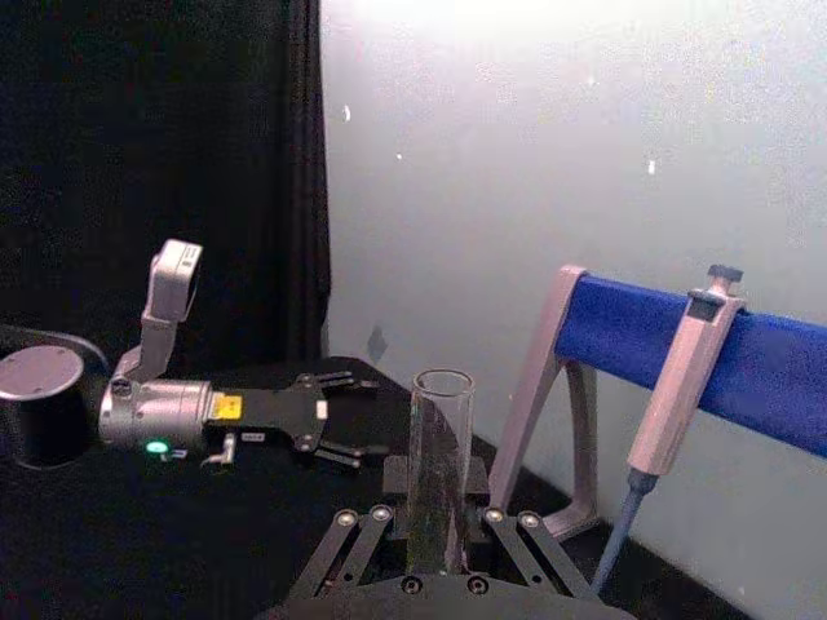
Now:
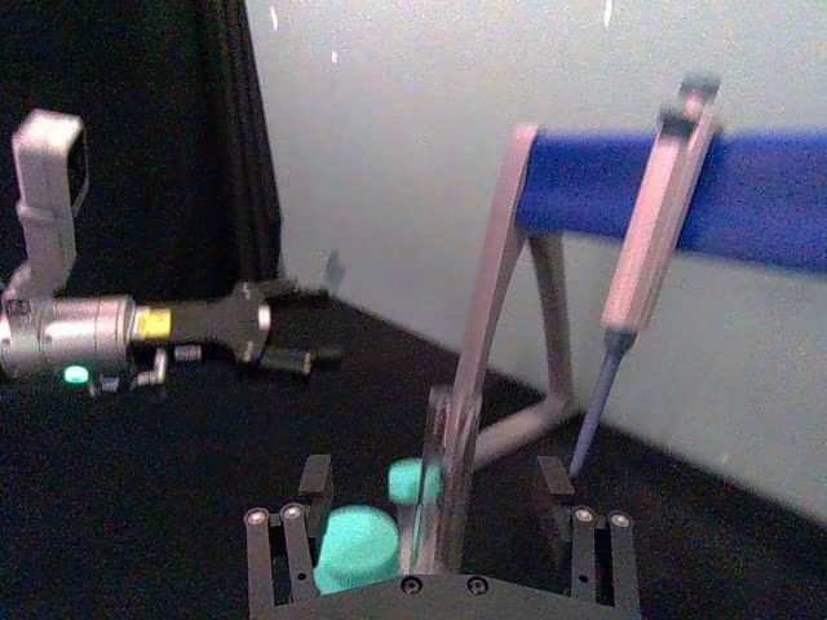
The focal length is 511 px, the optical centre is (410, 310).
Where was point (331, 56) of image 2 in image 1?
[395, 154]
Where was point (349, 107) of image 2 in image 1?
[407, 204]
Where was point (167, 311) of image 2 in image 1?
[238, 398]
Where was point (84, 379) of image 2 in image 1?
[162, 450]
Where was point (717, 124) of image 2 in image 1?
[739, 305]
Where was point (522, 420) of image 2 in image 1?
[546, 526]
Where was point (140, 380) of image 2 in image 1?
[211, 459]
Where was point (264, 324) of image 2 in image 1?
[321, 419]
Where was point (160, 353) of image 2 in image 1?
[230, 436]
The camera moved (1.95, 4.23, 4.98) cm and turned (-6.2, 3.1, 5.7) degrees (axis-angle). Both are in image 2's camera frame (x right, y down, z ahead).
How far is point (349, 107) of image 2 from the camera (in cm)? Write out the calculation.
Match in image 1: (407, 204)
Lens distortion: small
Without the rotation = (407, 204) rotated by (6.2, -3.1, -5.7) degrees = (365, 147)
Disparity in y = 147 - 107 = 40 px
Pixels from centre = 147 - 310 = -163 px
Depth = (focal length * move down - pixels from centre * move ahead) / disparity = (511 * 4.23 - (-163) * 4.98) / 40 = (2161.53 - (-811.74)) / 40 = 2973.27 / 40 = 74.3 cm
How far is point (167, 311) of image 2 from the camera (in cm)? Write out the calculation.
Match in image 1: (238, 398)
Lens distortion: small
Without the rotation = (238, 398) rotated by (6.2, -3.1, -5.7) degrees = (216, 361)
Disparity in y = 361 - 311 = 50 px
Pixels from centre = 361 - 310 = 51 px
Depth = (focal length * move down - pixels from centre * move ahead) / disparity = (511 * 4.23 - 51 * 4.98) / 50 = (2161.53 - 253.98) / 50 = 1907.55 / 50 = 38.2 cm
